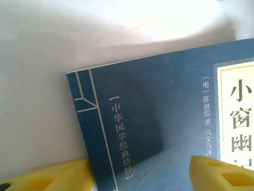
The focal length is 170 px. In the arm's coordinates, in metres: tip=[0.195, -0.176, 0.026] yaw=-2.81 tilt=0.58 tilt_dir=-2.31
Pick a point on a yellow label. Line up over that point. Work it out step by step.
Yellow label: pixel (242, 115)
Where the gripper would land: (138, 162)
Error right in the picture ~ 0.069 m
Error up in the picture ~ 0.022 m
Picture right, in the arm's axes = (cos(yaw), sin(yaw)) = (cos(-2.81), sin(-2.81)) = (-0.946, -0.326)
Picture up, in the arm's axes = (-sin(yaw), cos(yaw)) = (0.326, -0.946)
Move = error right * picture right + error up * picture up = 0.069 * (-0.946, -0.326) + 0.022 * (0.326, -0.946) = (-0.058, -0.043) m
New position = tip + move = (0.195, -0.176) + (-0.058, -0.043) = (0.137, -0.219) m
Length of the move = sqrt((-0.058)**2 + (-0.043)**2) = 0.072 m
Lined up before moving (within 0.02 m)? 0.072 >= 0.02, so no
